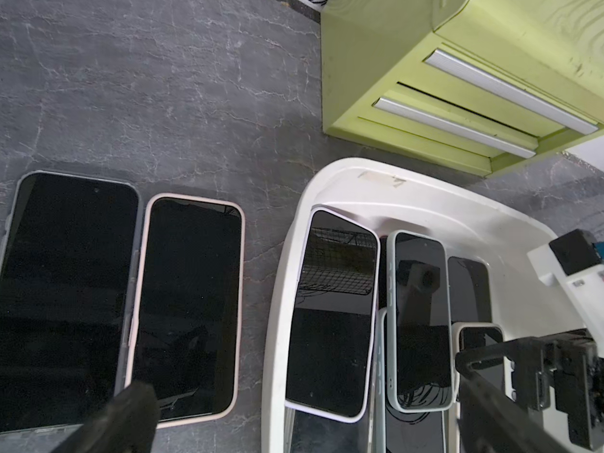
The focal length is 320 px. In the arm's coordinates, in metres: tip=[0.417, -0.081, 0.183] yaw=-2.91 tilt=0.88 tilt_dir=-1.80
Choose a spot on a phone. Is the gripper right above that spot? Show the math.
Phone: pixel (46, 379)
Going straight down, the gripper lands at: (198, 347)
Offset right in the picture: about -0.088 m
Offset up in the picture: about -0.014 m
Picture right, in the arm's axes = (cos(yaw), sin(yaw)) = (cos(-2.91), sin(-2.91)) = (-0.973, -0.230)
Picture up, in the arm's axes = (-sin(yaw), cos(yaw)) = (0.230, -0.973)
Move = offset right * picture right + offset up * picture up = -0.088 * (-0.973, -0.230) + (-0.014) * (0.230, -0.973) = (0.082, 0.034) m
New position = tip + move = (0.417, -0.081) + (0.082, 0.034) = (0.499, -0.047) m
Distance to move = sqrt(0.082^2 + 0.034^2) = 0.089 m
Lined up (within 0.02 m)? 0.089 >= 0.02, so no
